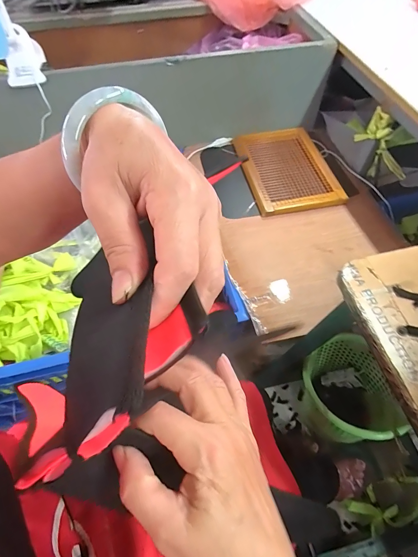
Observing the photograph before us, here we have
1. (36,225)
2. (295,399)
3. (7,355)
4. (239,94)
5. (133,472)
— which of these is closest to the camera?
(133,472)

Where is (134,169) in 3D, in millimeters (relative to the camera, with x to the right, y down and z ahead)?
(-36, -53, 144)

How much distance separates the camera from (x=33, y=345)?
25.63 inches

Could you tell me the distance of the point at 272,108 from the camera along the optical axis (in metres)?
0.920

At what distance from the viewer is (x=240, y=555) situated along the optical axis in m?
0.155

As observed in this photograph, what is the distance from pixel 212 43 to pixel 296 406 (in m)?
1.225

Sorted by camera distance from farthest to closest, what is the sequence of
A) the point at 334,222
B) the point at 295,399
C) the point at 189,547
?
the point at 295,399, the point at 334,222, the point at 189,547

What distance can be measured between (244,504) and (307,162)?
872 millimetres

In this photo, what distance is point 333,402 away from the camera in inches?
35.49

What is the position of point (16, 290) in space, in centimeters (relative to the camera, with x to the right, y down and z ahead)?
(-46.0, 3.0, 70.7)

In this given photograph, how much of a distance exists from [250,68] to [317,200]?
40.3 cm

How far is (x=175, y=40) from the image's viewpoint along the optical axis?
40.47 inches

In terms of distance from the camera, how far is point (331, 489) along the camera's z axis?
750mm

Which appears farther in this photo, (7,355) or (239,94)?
(239,94)

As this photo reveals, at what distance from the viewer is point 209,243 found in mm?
149

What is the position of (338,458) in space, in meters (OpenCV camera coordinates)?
(0.343, 0.477, 0.783)

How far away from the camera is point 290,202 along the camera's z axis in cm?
79.0

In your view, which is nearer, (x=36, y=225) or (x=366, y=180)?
(x=36, y=225)

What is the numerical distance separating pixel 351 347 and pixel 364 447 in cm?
26.5

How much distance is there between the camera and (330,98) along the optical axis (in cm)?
130.5

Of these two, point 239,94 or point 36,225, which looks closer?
point 36,225

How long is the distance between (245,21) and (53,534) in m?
1.314

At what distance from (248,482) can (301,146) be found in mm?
925
